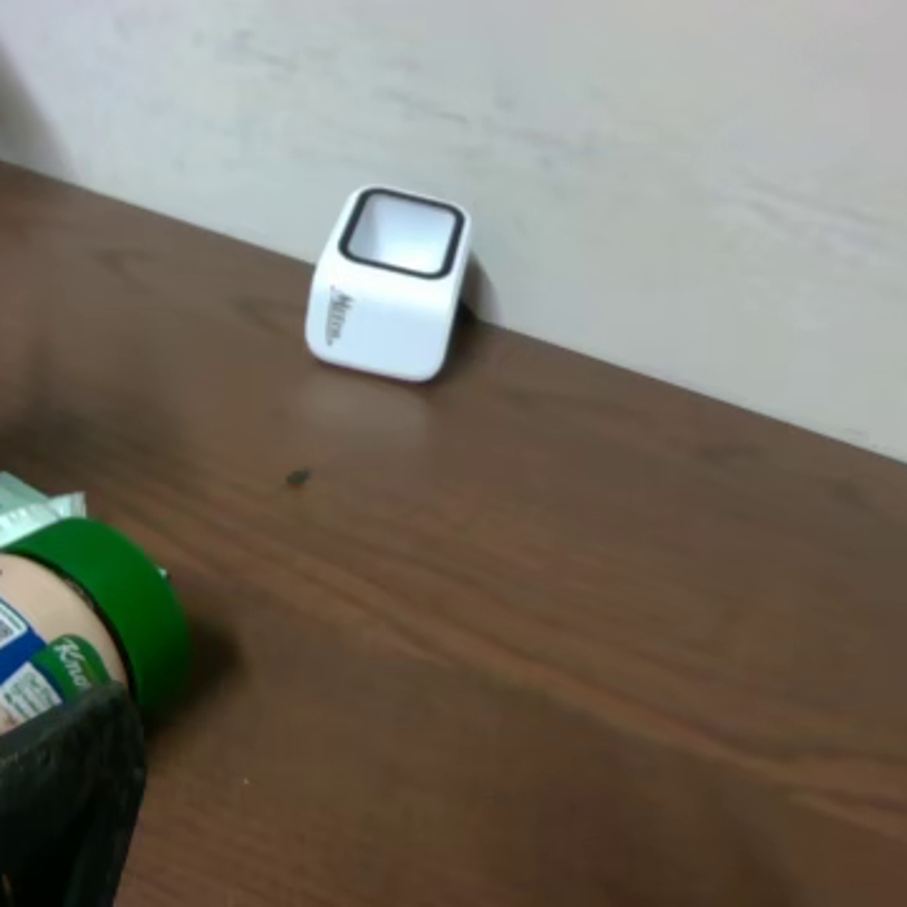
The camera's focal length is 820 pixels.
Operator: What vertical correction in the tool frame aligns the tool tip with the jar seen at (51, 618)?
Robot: down by 2.5 in
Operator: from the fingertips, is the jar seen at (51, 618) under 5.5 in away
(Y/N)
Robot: N
